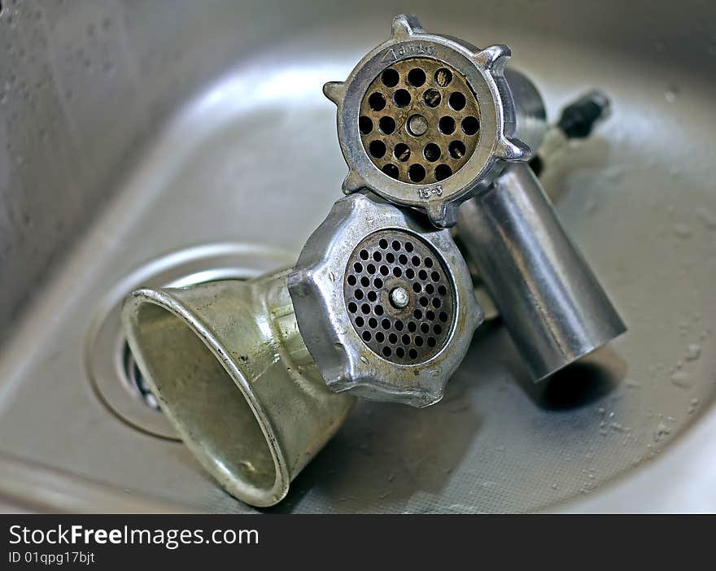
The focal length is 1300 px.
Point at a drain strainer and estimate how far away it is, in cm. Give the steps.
Position in the image: (112, 339)
Endpoints: (99, 398), (228, 243)
Span in the image = sqrt((228 - 99)^2 + (398 - 243)^2) = 202 px
Actual span: about 9.3 cm
Depth = focal length * actual span / span in the image = 1300 * 9.3 / 202 = 59.9 cm
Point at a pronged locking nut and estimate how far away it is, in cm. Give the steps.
Position in the image: (427, 120)
Endpoints: (323, 88), (530, 153)
Span in the image = sqrt((530 - 323)^2 + (153 - 88)^2) = 217 px
Actual span: about 7.7 cm
Depth = focal length * actual span / span in the image = 1300 * 7.7 / 217 = 46.1 cm
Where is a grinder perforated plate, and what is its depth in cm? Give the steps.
Position in the image: (408, 315)
Endpoints: (377, 232), (421, 362)
Span in the image = sqrt((421 - 377)^2 + (362 - 232)^2) = 137 px
Actual span: about 4.9 cm
Depth = focal length * actual span / span in the image = 1300 * 4.9 / 137 = 46.5 cm
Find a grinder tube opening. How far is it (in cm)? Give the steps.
Position in the image: (206, 397)
Endpoints: (136, 293), (276, 501)
Span in the image = sqrt((276 - 136)^2 + (501 - 293)^2) = 251 px
Actual span: about 10.1 cm
Depth = focal length * actual span / span in the image = 1300 * 10.1 / 251 = 52.3 cm
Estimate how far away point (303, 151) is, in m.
0.659
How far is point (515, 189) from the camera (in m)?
0.516
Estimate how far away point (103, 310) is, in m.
0.609
